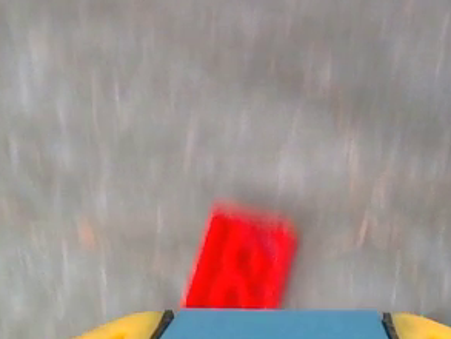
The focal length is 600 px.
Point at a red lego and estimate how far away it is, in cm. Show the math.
Location: (242, 262)
Edges: (198, 253), (289, 277)
Span in the image = sqrt((289 - 198)^2 + (277 - 253)^2) = 94 px
Real span ≈ 3.5 cm
Depth = focal length * real span / span in the image = 600 * 3.5 / 94 = 22.3 cm
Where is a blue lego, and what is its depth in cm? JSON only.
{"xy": [273, 336], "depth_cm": 7.7}
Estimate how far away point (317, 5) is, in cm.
28.0
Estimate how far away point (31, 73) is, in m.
0.303
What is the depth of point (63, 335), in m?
0.253
